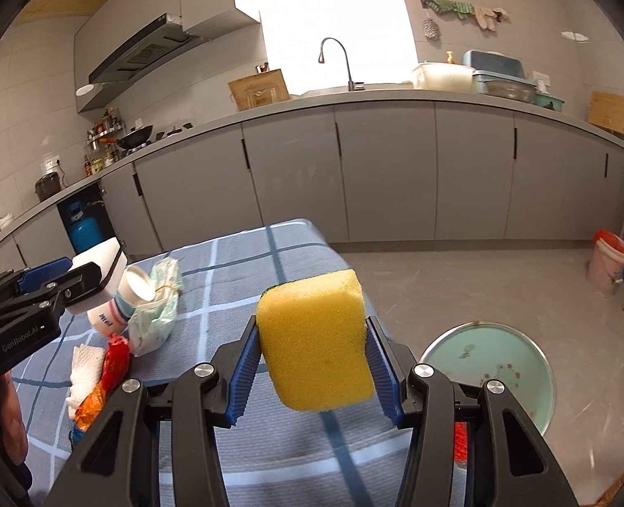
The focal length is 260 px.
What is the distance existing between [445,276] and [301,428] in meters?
1.064

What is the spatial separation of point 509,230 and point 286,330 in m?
1.389

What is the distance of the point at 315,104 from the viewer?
0.939 meters

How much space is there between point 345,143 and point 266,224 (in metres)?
0.571

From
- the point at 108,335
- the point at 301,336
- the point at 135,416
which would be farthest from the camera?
the point at 108,335

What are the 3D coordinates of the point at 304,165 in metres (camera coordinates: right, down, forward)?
(-0.033, -0.397, 1.102)

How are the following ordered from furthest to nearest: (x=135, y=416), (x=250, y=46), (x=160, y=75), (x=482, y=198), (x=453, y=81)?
1. (x=160, y=75)
2. (x=250, y=46)
3. (x=482, y=198)
4. (x=453, y=81)
5. (x=135, y=416)

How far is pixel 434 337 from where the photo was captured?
30.69 inches

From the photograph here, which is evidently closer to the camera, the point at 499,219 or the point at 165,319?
the point at 165,319

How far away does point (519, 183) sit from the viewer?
891mm

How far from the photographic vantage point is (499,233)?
1.048m

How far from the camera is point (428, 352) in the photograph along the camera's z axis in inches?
11.71

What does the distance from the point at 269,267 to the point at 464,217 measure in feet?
3.513

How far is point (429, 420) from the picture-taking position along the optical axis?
51 mm

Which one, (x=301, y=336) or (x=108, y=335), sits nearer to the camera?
(x=301, y=336)

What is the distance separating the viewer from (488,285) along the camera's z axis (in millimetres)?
919

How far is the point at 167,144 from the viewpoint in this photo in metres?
1.143

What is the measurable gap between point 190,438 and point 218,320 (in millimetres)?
253

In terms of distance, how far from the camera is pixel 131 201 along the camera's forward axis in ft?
4.537

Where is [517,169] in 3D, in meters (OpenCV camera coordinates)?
(0.969, -0.402, 0.862)

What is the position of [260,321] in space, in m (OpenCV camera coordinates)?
(-0.023, 0.030, 0.109)

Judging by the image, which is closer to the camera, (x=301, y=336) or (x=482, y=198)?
(x=301, y=336)

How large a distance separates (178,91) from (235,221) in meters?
1.259
